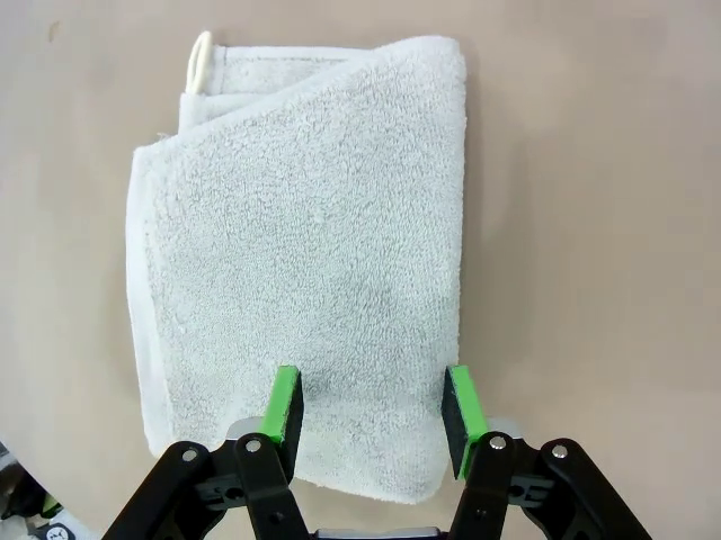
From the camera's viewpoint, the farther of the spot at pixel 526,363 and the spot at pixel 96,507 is the spot at pixel 96,507.
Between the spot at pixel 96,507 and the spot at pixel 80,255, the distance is 10.5 inches.
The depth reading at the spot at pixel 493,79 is 6.0 inches.
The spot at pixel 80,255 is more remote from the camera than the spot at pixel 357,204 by 3.2 inches.
